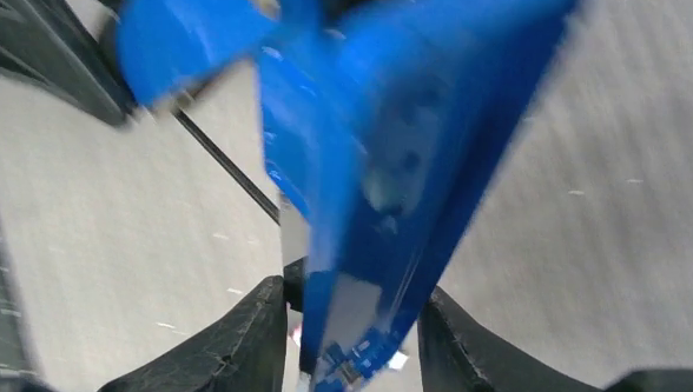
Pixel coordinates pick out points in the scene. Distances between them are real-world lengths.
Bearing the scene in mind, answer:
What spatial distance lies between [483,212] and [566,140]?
0.176 feet

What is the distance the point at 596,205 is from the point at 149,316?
275mm

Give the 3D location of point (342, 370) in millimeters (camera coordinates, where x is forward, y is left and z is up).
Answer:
(123, 1, -43)

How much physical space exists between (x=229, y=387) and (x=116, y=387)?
16mm

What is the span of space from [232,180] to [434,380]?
0.220 m

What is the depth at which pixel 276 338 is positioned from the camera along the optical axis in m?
0.124

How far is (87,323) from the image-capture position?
34.5 cm

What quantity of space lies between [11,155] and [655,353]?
0.423 m

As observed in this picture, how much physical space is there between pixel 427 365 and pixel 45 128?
0.336m

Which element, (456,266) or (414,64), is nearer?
(414,64)

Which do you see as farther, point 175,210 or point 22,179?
point 22,179

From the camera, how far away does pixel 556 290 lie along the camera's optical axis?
251 mm

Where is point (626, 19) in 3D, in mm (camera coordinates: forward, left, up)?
(246, -135, 85)

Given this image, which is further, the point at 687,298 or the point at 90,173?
the point at 90,173

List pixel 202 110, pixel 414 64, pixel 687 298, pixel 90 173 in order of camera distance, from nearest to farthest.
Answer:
pixel 414 64 → pixel 687 298 → pixel 202 110 → pixel 90 173

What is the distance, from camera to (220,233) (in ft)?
1.029

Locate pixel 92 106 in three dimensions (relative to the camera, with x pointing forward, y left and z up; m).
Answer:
(0.158, 0.076, 0.027)

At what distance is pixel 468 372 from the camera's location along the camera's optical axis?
3.22 inches

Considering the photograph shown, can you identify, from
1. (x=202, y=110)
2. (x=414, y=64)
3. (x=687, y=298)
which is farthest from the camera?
(x=202, y=110)

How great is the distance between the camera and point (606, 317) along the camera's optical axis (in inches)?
9.58

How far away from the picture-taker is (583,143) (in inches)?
9.83

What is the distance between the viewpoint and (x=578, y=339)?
9.73 inches

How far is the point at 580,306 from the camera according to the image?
0.247 meters
